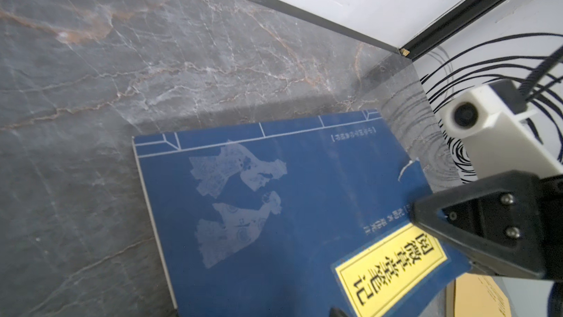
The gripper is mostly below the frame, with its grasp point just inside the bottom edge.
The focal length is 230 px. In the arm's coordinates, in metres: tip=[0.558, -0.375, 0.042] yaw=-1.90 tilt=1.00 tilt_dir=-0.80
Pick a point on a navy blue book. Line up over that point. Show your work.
Navy blue book: at (253, 244)
Going straight down, the gripper lands at: (249, 315)
Gap right in the picture ~ 0.003 m
Gap up in the picture ~ 0.028 m
Picture right, in the arm's axes = (cos(yaw), sin(yaw)) = (cos(-1.90), sin(-1.90)) = (-0.323, -0.946)
Picture up, in the arm's axes = (-sin(yaw), cos(yaw)) = (0.946, -0.323)
Move = gap right * picture right + gap up * picture up = 0.003 * (-0.323, -0.946) + 0.028 * (0.946, -0.323) = (0.026, -0.012) m
Goal = tip + move = (0.558, -0.375) + (0.026, -0.012) = (0.584, -0.387) m
Length of the move = sqrt(0.026**2 + (-0.012)**2) = 0.029 m
Already lined up (within 0.02 m)? 0.029 >= 0.02, so no
